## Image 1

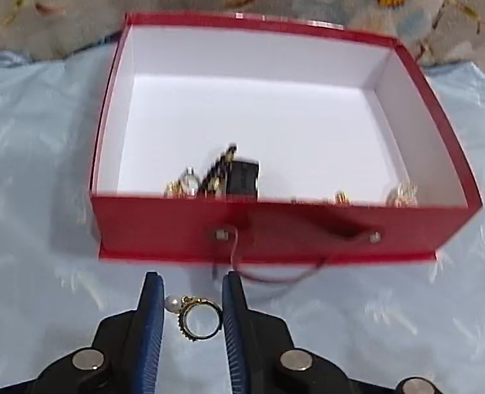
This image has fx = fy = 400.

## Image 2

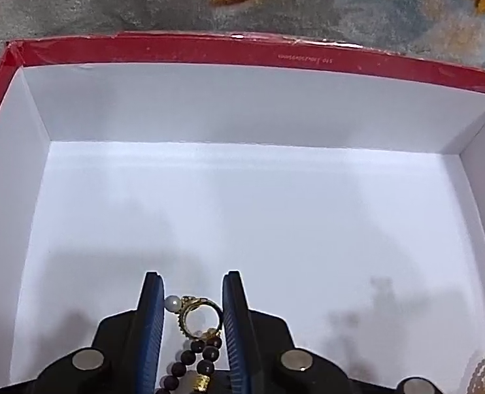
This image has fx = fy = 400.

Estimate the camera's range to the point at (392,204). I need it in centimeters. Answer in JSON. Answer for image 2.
{"answer_cm": 26.6}

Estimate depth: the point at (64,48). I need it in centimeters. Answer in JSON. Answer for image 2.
{"answer_cm": 18.6}

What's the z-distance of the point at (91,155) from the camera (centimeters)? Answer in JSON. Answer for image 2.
{"answer_cm": 25.2}

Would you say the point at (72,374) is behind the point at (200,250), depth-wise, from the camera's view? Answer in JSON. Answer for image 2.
{"answer": false}

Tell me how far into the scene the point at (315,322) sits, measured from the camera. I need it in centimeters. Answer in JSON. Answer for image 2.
{"answer_cm": 22.1}

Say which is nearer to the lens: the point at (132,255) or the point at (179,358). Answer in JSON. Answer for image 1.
{"answer": "point at (179,358)"}

